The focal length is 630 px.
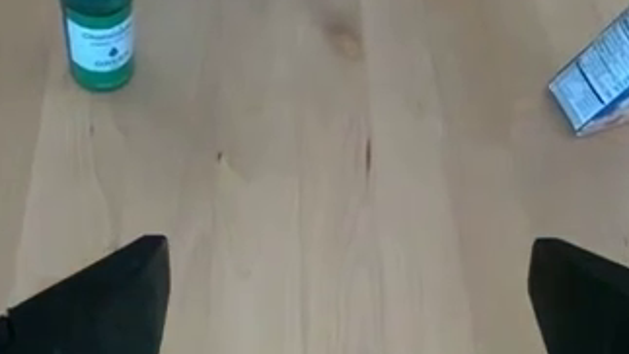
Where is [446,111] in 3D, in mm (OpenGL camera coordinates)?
(83, 42, -401)

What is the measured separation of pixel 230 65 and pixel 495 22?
195mm

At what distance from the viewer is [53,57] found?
0.350m

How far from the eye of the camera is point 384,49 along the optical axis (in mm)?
410

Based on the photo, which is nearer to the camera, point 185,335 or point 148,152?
point 185,335

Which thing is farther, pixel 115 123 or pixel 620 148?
pixel 620 148

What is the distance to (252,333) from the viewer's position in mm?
315

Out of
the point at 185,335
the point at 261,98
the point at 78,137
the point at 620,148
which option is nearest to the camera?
the point at 185,335

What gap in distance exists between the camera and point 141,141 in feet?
1.120

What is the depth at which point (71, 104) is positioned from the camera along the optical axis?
340mm

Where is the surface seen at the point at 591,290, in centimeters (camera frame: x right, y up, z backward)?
(3.8, -1.6, -8.9)

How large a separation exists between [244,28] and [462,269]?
19.5 cm

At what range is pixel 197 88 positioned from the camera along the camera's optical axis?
0.364m

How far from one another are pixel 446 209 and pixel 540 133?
0.307 feet

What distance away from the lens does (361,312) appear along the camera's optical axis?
0.333m

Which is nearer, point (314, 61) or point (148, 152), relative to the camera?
point (148, 152)

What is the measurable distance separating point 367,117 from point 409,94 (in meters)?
0.036

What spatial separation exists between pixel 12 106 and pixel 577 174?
1.116 ft

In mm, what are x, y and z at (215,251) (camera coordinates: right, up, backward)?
(-52, -38, -327)

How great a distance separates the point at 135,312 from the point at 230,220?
248mm

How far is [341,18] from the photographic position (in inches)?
16.21

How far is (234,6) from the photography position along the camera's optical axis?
15.50 inches

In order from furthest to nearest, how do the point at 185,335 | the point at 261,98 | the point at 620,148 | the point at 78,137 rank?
the point at 620,148
the point at 261,98
the point at 78,137
the point at 185,335
